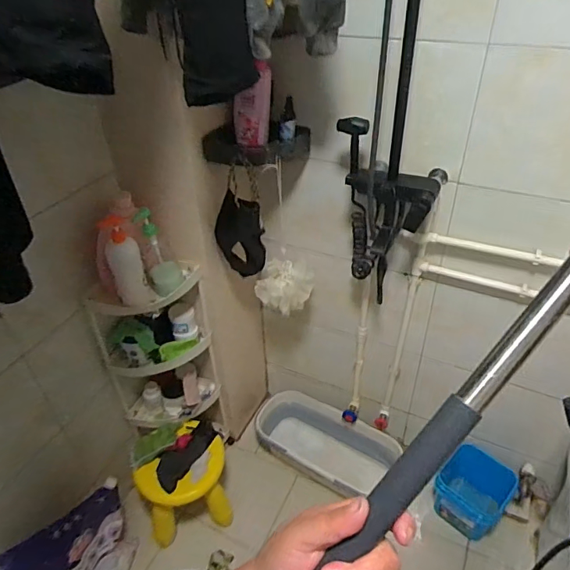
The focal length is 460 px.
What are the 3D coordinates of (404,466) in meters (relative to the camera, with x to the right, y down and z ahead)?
(0.086, 0.131, 0.334)

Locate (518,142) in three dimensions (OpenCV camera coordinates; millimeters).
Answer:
(514, -315, 1020)

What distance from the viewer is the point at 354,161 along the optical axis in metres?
1.106

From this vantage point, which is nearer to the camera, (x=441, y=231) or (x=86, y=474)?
(x=441, y=231)

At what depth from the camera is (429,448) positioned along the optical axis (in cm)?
33.2

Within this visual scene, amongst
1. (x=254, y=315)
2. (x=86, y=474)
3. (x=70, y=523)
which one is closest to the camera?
(x=70, y=523)

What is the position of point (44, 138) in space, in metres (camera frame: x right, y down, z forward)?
(-0.556, -0.339, 1.069)

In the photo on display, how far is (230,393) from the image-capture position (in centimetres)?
171.2

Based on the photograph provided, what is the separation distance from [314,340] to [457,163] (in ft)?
2.671

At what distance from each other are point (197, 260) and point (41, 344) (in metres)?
0.447

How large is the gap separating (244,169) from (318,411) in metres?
1.047

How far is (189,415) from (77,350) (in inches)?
17.26

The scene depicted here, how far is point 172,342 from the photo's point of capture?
1.398 meters

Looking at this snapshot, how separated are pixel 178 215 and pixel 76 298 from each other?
0.354m

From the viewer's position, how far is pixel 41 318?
3.833ft

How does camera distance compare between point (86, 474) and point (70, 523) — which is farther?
point (86, 474)

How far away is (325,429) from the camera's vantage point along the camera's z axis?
1786mm

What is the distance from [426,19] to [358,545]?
963 mm

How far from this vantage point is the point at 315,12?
80.6 cm

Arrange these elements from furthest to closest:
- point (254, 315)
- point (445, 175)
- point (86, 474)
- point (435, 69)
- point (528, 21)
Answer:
point (254, 315), point (86, 474), point (445, 175), point (435, 69), point (528, 21)

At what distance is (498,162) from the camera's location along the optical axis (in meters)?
1.061

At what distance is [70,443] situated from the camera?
1.306 meters

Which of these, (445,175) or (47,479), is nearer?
(445,175)
